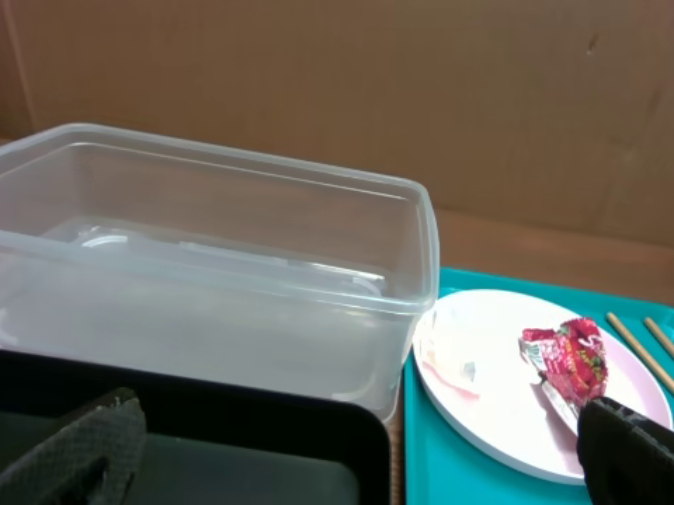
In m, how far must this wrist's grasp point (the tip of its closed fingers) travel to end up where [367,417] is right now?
0.162

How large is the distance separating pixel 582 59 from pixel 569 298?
280 millimetres

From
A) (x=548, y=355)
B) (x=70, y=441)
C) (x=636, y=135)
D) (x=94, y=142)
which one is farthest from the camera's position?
(x=636, y=135)

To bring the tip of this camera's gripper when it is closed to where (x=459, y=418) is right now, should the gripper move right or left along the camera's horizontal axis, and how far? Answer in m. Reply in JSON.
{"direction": "right", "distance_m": 0.073}

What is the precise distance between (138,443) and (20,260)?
0.218 meters

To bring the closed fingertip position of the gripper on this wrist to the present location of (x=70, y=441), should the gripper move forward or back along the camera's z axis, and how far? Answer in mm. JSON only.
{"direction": "back", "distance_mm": 20}

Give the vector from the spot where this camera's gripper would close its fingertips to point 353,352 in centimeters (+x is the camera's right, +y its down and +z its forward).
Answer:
(0.5, 2.4, 17.0)

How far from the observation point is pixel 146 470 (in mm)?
248

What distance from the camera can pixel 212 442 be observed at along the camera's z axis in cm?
26.7

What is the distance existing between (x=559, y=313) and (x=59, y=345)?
385 mm

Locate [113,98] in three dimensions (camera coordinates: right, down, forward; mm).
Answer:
(-290, -200, 608)

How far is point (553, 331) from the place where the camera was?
0.359 meters

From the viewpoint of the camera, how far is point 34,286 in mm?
281

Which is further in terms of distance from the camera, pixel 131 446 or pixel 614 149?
pixel 614 149

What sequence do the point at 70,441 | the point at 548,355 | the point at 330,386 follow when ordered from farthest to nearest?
the point at 548,355 > the point at 330,386 > the point at 70,441

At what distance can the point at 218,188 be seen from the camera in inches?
16.27

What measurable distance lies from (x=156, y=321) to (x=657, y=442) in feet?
0.849

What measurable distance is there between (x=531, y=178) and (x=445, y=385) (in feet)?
1.215

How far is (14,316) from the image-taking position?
0.300 m

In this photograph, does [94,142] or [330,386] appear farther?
[94,142]

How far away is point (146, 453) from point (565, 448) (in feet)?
0.839

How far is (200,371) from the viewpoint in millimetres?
290

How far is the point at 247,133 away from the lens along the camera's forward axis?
60.4 cm

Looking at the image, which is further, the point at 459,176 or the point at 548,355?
the point at 459,176

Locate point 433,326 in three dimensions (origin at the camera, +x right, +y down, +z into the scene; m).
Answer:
(0.077, 0.059, 0.361)

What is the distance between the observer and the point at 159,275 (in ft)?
0.793

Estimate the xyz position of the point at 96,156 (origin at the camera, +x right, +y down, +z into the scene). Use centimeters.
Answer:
(-20.8, -8.3, 40.6)
